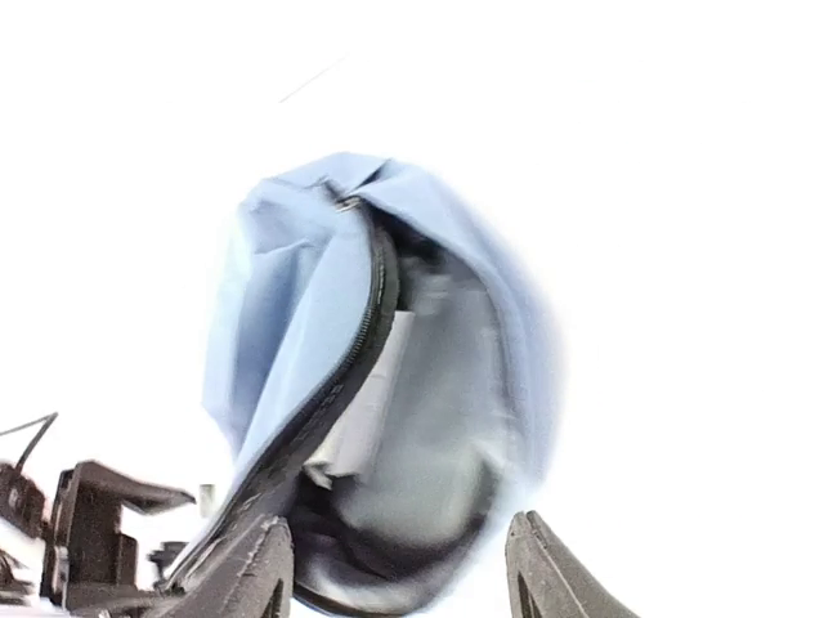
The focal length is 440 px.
Would pushing the dark zipper @ (304,431) toward the gripper mean moving it rightward in the camera's view?
yes
From the camera's view, which side of the dark zipper @ (304,431), right or left, is nearer to the gripper?
right
